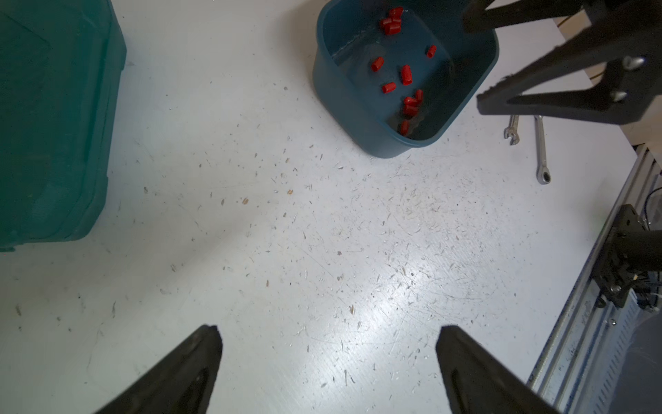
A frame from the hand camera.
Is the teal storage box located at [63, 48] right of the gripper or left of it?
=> left
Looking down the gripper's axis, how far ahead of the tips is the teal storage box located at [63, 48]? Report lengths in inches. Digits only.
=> 4.7
